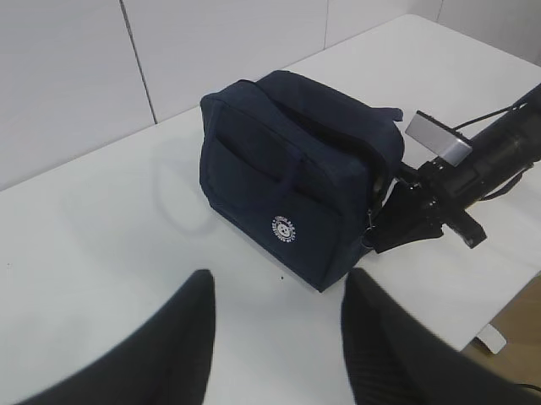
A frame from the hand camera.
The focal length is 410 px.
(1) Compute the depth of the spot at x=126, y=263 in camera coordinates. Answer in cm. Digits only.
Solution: 53.4
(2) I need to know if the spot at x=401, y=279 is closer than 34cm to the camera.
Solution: No.
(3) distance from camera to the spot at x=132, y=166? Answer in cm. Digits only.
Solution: 65.8
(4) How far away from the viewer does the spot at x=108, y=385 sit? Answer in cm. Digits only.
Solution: 6.6
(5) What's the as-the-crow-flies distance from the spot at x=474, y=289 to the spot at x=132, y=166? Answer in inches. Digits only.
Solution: 20.2
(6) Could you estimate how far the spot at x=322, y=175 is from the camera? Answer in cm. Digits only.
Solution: 38.9
